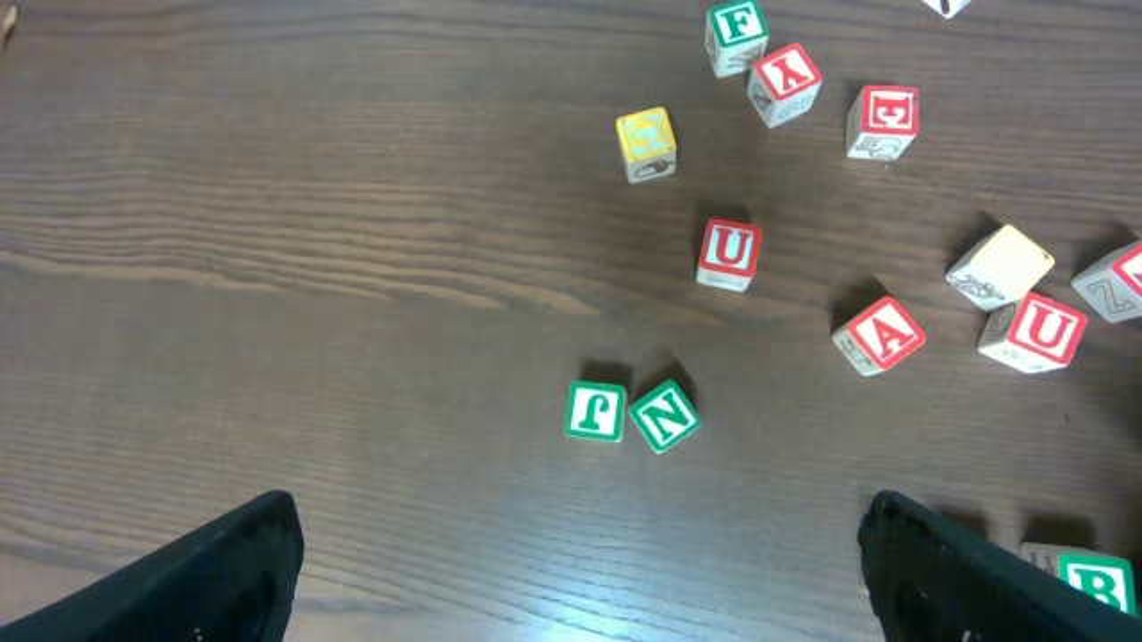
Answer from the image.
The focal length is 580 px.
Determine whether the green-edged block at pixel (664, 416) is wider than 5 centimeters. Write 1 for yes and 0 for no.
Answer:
0
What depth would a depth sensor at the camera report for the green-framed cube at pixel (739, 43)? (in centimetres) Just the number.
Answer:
34.8
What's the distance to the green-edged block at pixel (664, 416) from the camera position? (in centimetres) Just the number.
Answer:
30.8
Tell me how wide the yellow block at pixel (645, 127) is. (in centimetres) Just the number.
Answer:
2.9
